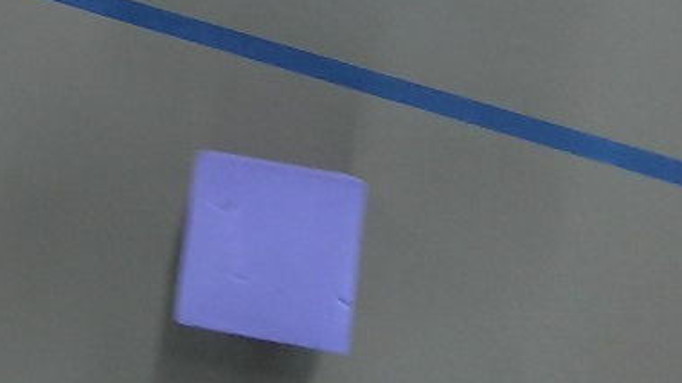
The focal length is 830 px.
**Grasp planning: width of the purple block (cm)? Number only.**
6.0

**What depth would a depth sensor at the camera report for the purple block (cm)? Number only.**
28.6

